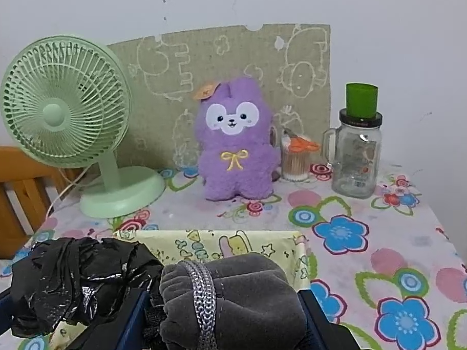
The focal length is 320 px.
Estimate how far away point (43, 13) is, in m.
0.492
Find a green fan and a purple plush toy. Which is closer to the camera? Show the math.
Green fan: at (65, 97), depth ≈ 37.5 cm
Purple plush toy: at (238, 160), depth ≈ 50.6 cm
Compare the depths: 37.5 < 50.6
Closer to the camera: green fan
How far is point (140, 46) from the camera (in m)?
0.535
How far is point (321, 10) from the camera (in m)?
0.460
